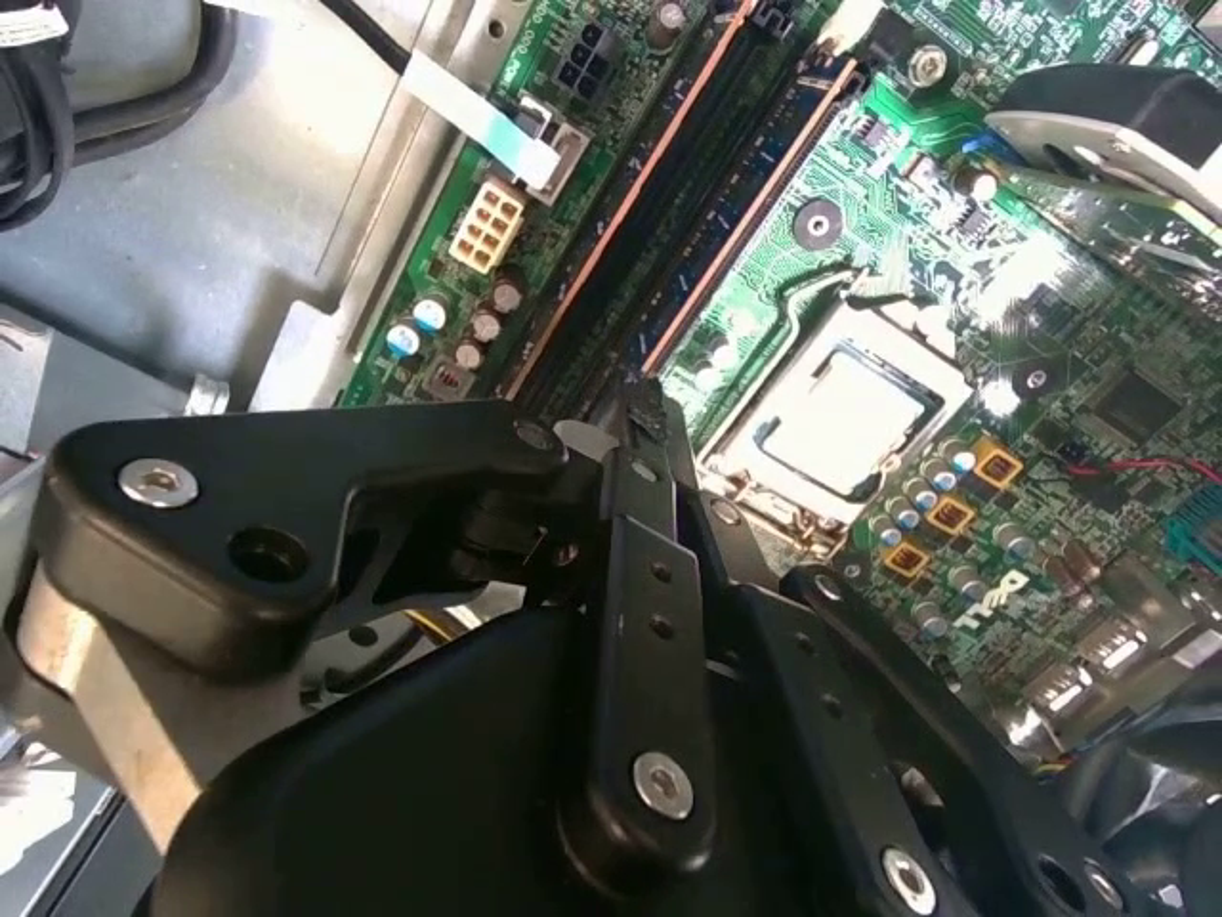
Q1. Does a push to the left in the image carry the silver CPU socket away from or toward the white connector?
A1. toward

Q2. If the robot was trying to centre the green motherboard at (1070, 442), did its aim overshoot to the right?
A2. no

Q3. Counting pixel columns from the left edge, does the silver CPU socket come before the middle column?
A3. no

